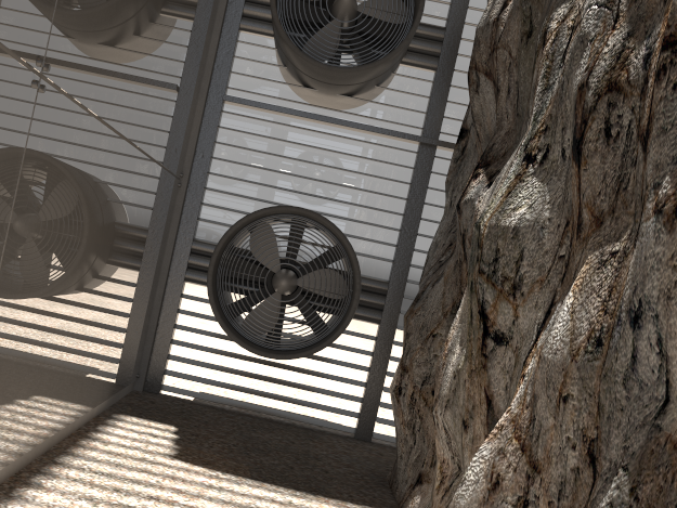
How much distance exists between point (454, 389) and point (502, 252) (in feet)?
4.23

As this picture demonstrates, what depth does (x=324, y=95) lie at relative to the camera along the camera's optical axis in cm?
1149

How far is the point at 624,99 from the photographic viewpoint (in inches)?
178

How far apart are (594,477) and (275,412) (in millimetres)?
7588

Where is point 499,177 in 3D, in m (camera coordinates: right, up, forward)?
(1.12, 0.53, 6.84)

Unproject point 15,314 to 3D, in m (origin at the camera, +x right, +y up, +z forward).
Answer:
(-1.92, -0.36, 5.57)

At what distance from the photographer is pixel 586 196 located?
475 cm

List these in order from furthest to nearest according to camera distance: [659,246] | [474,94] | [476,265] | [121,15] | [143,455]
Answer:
[474,94] → [143,455] → [121,15] → [476,265] → [659,246]

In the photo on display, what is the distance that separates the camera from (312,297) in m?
11.3

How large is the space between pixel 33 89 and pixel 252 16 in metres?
6.68

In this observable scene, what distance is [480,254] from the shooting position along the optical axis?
592 cm

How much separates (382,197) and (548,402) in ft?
23.7

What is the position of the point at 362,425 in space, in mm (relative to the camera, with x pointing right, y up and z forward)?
(277, -2014, 11311)

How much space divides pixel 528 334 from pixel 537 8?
2902 millimetres

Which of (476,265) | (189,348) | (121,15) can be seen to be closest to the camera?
(476,265)

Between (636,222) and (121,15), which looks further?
(121,15)

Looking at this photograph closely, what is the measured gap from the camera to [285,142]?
451 inches

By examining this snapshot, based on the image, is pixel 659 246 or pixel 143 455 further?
pixel 143 455

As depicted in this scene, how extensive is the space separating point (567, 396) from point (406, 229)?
7189mm

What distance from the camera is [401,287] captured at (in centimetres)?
1135

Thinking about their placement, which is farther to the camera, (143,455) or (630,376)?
(143,455)

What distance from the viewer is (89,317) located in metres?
7.67

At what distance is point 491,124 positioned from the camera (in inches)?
336
